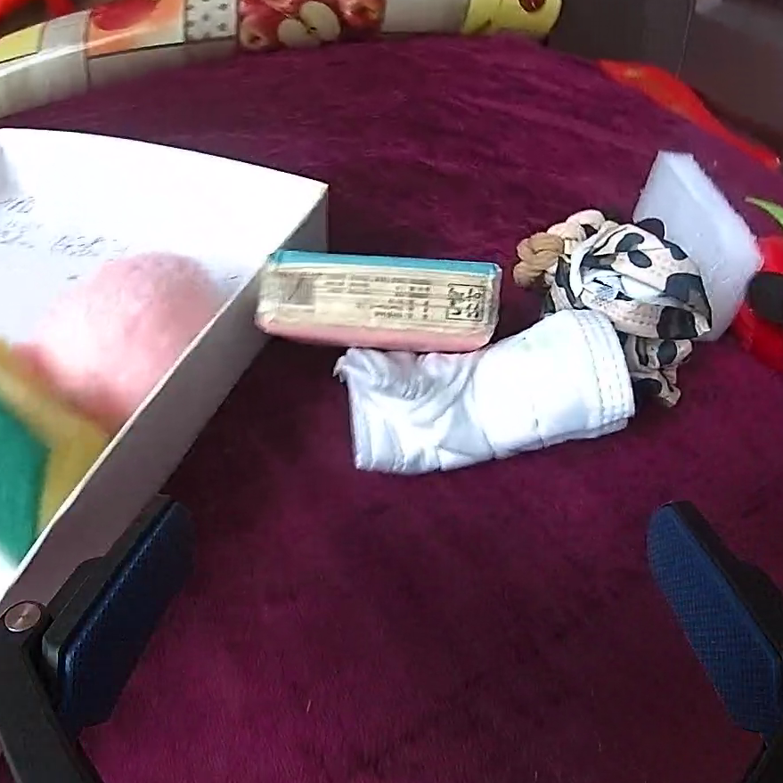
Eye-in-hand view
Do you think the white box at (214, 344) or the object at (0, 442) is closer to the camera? object at (0, 442)
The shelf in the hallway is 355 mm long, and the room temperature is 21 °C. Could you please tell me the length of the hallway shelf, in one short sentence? The hallway shelf is 355 mm long.
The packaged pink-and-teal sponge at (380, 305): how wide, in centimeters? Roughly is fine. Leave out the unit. 3
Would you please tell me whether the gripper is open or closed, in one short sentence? The gripper is open.
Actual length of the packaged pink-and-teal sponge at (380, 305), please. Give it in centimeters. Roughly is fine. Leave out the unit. 7
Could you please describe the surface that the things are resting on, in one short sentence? The things are resting on a soft, dark purple fabric surface.
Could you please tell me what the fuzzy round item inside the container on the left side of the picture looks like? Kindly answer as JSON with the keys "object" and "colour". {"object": "fuzzy ball", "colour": "pink"}
